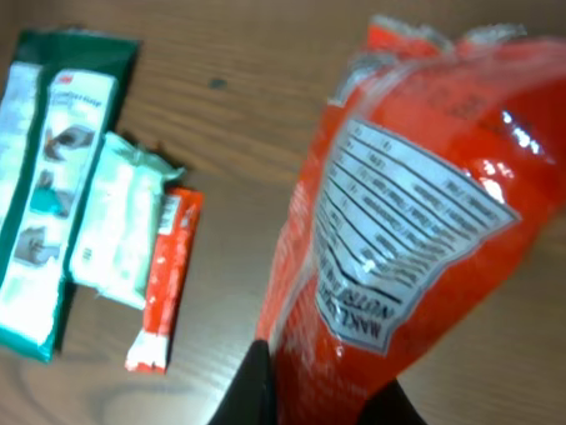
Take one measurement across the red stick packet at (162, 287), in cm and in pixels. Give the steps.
Physical size: about 15.7 cm
Edges: (144, 371), (184, 189)
Size in the image = sqrt((184 - 144)^2 + (371 - 189)^2) = 186 px
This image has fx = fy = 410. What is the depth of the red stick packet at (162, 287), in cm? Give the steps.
Distance from the camera = focal length * physical size / size in the image = 410 * 15.7 / 186 = 34.6 cm
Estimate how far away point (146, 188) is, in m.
0.326
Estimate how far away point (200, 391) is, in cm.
32.9
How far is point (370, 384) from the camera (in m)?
0.068
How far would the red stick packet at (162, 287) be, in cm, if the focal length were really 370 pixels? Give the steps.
Distance from the camera = focal length * physical size / size in the image = 370 * 15.7 / 186 = 31.2 cm
